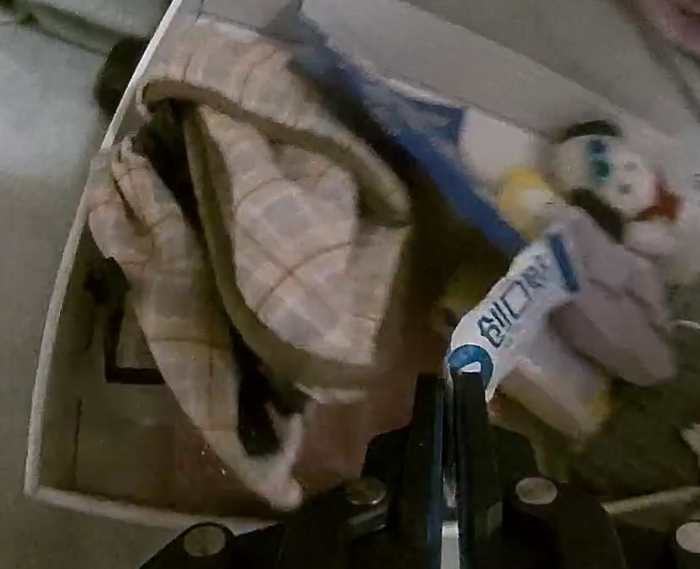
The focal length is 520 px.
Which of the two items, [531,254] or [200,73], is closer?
[200,73]

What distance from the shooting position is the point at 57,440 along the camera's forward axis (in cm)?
10.3

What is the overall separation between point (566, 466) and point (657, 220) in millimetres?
137

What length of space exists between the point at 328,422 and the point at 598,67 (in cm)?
21.1

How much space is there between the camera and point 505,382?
0.154m

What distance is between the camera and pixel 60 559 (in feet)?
0.358

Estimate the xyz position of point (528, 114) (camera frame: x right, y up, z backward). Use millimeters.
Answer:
(89, 86, -241)

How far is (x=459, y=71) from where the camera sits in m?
0.221

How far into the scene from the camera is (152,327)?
0.276 ft

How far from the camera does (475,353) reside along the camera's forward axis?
13.0 centimetres

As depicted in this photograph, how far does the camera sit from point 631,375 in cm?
15.6

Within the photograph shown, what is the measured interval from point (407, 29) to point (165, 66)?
13.7 cm

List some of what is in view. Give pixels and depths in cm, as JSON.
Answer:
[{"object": "crumpled plaid cloth", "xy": [264, 229], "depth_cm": 8.5}, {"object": "white-and-blue sachet", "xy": [518, 313], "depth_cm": 13.7}]

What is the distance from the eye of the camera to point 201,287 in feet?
0.290

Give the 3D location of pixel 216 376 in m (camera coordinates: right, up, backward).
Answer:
(-0.022, -0.015, -0.083)

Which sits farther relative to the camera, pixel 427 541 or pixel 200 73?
pixel 200 73

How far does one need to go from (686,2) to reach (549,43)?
0.347 feet

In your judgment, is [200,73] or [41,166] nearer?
[200,73]
